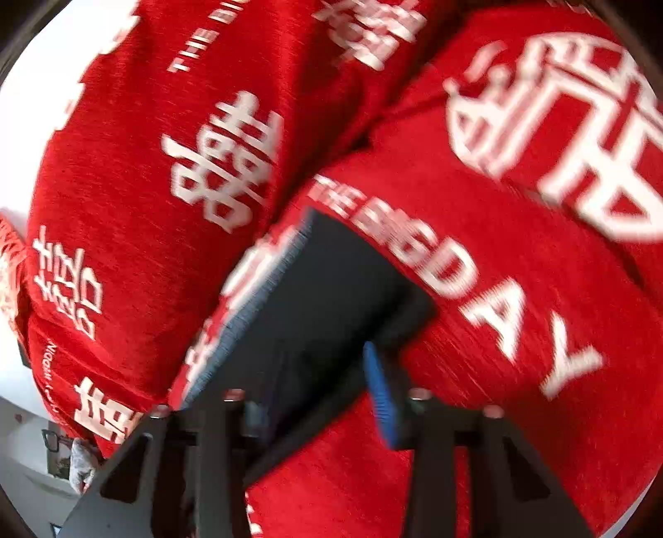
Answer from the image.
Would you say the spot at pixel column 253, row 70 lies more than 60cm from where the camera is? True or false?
False
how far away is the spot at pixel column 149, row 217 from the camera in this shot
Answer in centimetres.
30.9cm
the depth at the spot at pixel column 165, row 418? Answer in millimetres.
65mm
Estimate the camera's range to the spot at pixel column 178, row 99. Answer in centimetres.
25.6cm
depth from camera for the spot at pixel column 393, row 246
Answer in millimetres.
187mm
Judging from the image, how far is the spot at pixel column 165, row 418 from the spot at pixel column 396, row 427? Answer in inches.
3.0in
